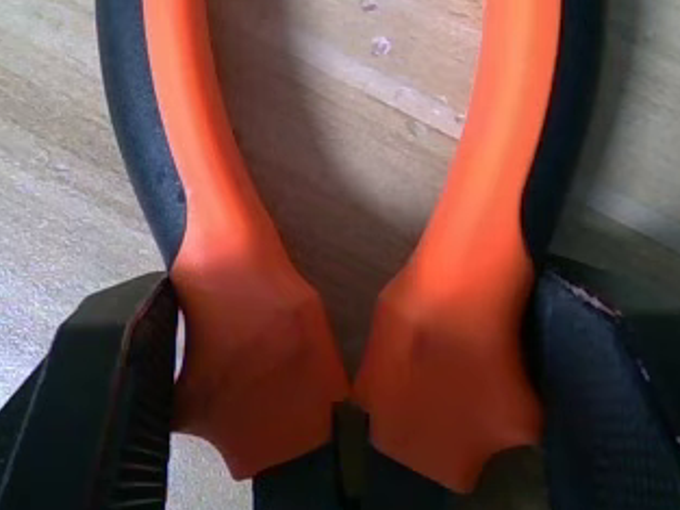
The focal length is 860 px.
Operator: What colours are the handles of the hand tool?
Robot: The handles are orange and black.
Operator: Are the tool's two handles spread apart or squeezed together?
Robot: Spread apart
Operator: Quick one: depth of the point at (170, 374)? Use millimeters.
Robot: about 87 millimetres
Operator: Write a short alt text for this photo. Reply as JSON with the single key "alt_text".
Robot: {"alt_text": "Close-up of orange and black plier handles between dark gripper fingers, over a wooden surface"}
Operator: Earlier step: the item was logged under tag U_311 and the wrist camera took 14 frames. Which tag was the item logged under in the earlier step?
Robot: The item was logged under tag U_311.
